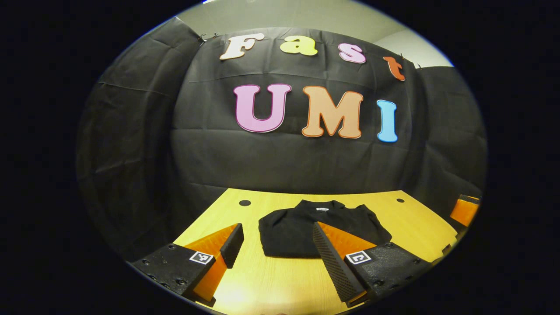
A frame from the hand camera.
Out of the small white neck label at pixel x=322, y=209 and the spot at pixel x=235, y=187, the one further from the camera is the spot at pixel x=235, y=187.
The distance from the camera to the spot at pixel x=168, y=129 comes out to 604 millimetres.
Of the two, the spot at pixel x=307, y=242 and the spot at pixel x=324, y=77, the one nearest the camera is the spot at pixel x=307, y=242.
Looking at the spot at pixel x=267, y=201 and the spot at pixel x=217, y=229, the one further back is the spot at pixel x=267, y=201.
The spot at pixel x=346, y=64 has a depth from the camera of 567 millimetres.
